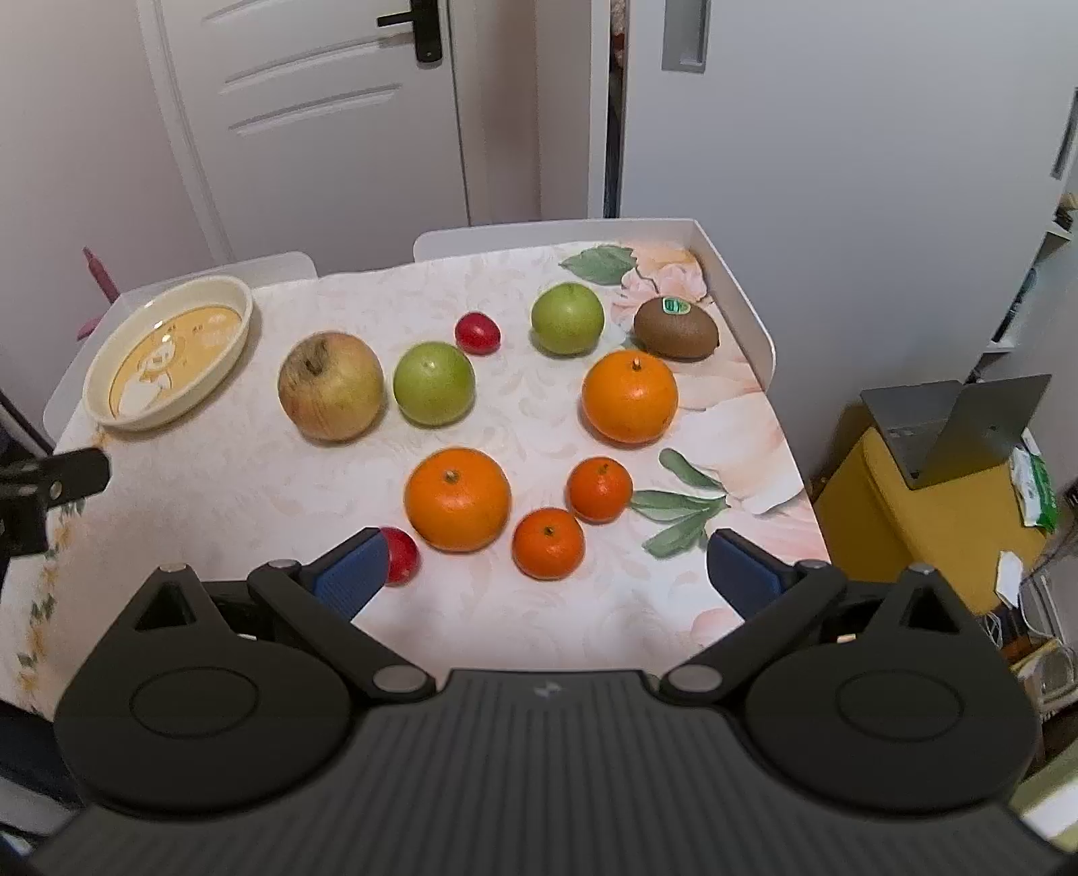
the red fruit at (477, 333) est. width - 34 millimeters.
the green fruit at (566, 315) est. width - 52 millimeters.
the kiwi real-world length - 64 millimeters.
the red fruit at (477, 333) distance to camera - 366 millimeters.
